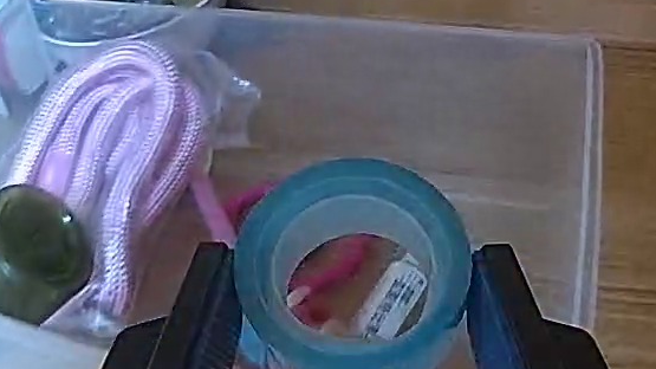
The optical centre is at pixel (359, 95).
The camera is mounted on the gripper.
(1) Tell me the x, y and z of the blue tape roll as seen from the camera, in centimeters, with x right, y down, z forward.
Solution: (0.2, 1.8, 12.2)
